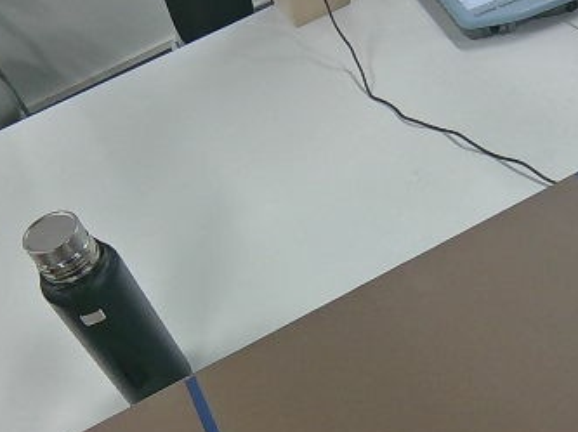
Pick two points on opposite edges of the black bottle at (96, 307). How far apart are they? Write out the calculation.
Real size ~ 6.7 cm
Edge pixels: (67, 326), (136, 282)
Apparent size = sqrt((136 - 67)**2 + (326 - 282)**2) = 82 px
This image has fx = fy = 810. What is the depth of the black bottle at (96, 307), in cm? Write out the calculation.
Depth = focal length * real size / apparent size = 810 * 6.7 / 82 = 66.2 cm
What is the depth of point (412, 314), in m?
0.680
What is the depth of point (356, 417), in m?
0.628
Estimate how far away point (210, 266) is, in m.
0.917
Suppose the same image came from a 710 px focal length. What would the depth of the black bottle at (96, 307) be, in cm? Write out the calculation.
Depth = focal length * real size / apparent size = 710 * 6.7 / 82 = 58.0 cm
